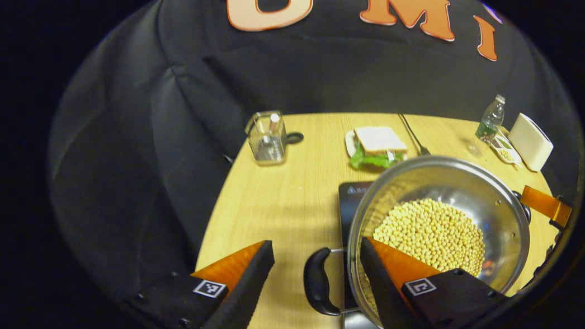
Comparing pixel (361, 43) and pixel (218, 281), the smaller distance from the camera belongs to pixel (218, 281).
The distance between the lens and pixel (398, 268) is 8.1 cm.
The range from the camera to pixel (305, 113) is 60.0 cm.
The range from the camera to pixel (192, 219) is 61.2 cm.
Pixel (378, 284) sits 8.0 cm from the camera.
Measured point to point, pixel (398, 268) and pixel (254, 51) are 60.8 cm apart.
